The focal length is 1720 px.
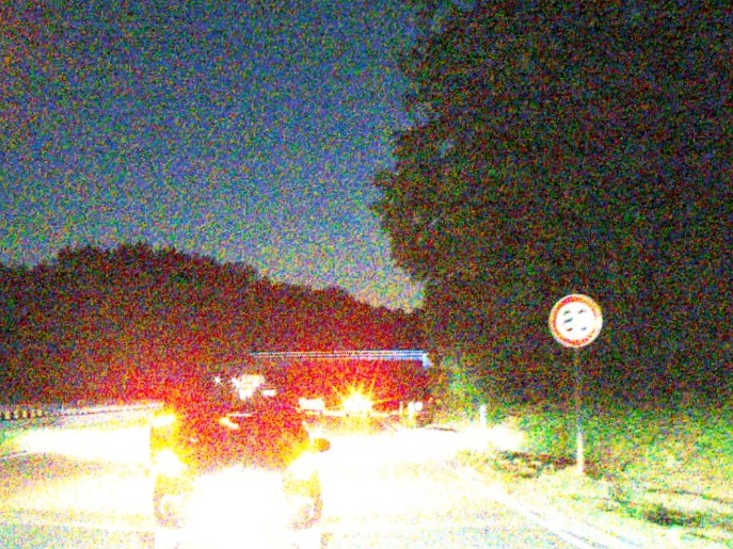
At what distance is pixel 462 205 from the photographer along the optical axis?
40281 mm

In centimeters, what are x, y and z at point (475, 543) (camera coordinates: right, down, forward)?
(120, 281, 1883)

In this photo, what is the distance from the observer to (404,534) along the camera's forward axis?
1988 centimetres

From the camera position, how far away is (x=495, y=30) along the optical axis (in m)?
39.1

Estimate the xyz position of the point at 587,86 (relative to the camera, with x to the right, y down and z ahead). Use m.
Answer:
(4.83, -3.90, 38.32)

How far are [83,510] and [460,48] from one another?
66.3 ft

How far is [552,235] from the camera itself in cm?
4764

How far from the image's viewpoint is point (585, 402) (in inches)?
1723

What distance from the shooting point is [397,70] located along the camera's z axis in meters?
48.8

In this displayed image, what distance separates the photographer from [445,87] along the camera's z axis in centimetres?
4763

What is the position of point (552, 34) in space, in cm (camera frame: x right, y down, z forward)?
(411, -505, 3876)

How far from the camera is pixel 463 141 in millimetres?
40191

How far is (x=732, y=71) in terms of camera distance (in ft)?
132
